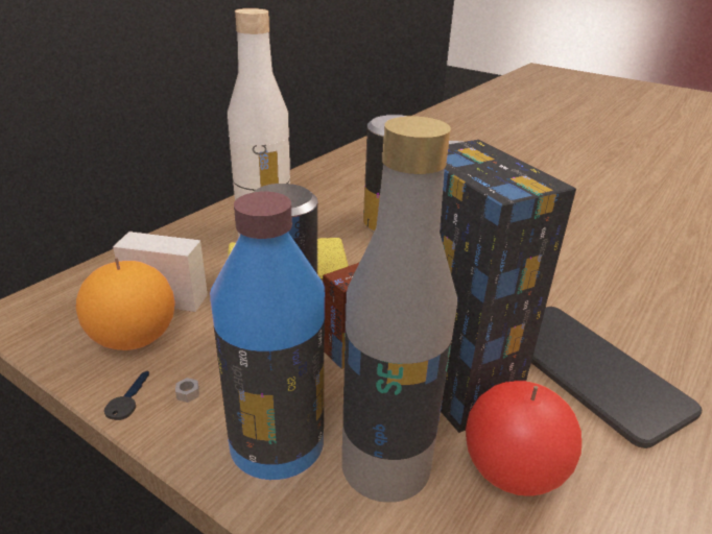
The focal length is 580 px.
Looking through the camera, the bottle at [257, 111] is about 0.553 meters away.
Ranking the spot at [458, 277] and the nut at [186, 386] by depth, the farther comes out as the nut at [186, 386].
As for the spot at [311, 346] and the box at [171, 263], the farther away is the box at [171, 263].
